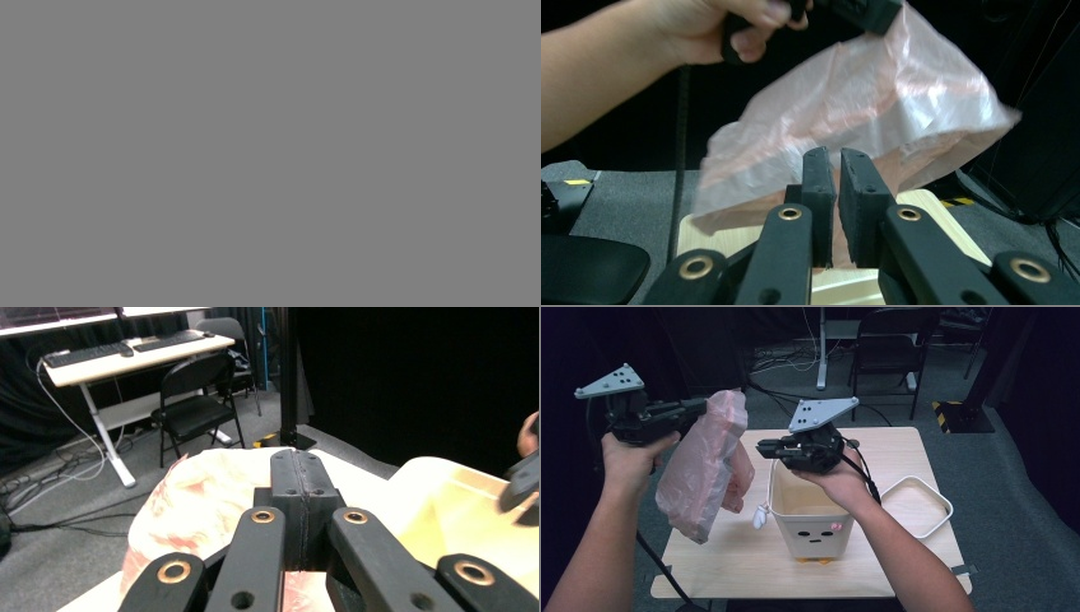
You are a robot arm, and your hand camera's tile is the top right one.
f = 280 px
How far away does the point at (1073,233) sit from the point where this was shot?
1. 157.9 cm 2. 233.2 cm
1

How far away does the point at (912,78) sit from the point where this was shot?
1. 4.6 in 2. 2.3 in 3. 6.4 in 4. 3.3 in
3

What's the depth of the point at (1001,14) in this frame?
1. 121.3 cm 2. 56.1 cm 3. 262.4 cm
1

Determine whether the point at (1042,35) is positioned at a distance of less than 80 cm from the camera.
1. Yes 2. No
2

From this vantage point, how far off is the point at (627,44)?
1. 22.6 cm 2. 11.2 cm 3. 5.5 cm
1

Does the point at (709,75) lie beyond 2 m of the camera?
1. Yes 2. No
2

